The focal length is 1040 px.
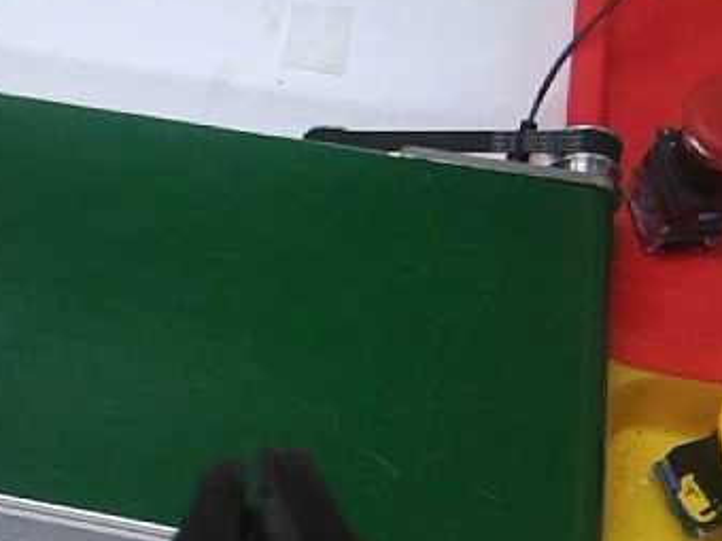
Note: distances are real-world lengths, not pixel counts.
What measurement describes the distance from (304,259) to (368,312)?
0.029 m

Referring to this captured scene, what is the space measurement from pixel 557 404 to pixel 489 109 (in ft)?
0.598

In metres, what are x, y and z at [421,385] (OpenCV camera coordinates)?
(0.019, 0.037, 0.339)

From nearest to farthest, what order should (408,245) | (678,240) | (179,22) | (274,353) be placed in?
(274,353), (408,245), (678,240), (179,22)

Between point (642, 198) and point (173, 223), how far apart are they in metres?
0.197

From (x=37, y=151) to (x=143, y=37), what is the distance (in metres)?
0.139

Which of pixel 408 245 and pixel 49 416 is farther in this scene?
pixel 408 245

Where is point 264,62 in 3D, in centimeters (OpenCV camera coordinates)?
(-4.5, -9.7, 48.4)

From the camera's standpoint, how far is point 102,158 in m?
0.367

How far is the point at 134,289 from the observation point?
34.6 cm

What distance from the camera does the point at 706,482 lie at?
36.2 cm

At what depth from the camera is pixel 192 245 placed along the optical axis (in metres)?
0.355

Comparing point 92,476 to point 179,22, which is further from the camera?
point 179,22

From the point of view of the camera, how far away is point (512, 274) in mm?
360

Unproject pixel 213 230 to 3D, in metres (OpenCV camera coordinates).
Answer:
(-0.051, -0.014, 0.358)

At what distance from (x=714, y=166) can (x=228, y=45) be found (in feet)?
0.726

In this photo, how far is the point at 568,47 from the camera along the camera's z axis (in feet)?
1.510

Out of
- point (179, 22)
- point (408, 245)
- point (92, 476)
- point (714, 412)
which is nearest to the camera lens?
point (92, 476)

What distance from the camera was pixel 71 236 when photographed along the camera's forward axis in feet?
1.155

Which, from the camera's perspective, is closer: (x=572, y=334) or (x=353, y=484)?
(x=353, y=484)

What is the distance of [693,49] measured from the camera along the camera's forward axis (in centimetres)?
50.2

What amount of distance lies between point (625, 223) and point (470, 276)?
0.120 meters

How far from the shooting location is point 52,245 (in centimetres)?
35.0
